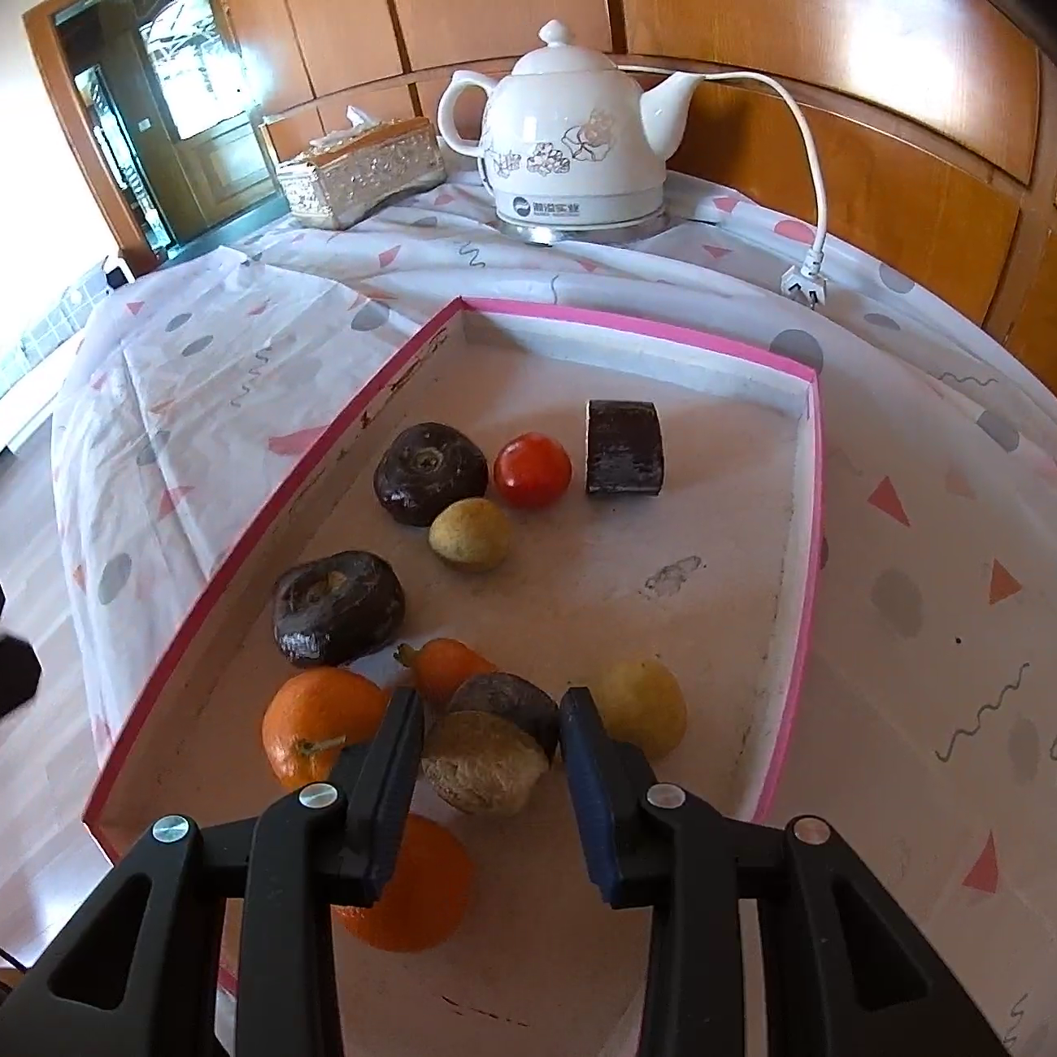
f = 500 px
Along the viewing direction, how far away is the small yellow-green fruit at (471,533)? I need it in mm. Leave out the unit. 164
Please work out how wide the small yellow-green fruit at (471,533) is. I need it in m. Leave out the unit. 0.026
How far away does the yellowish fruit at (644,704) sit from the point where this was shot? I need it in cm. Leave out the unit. 12.7
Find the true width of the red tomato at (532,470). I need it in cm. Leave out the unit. 2.9
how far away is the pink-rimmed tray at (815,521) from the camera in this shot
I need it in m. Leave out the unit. 0.142
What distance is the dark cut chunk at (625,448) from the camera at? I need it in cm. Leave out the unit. 16.3
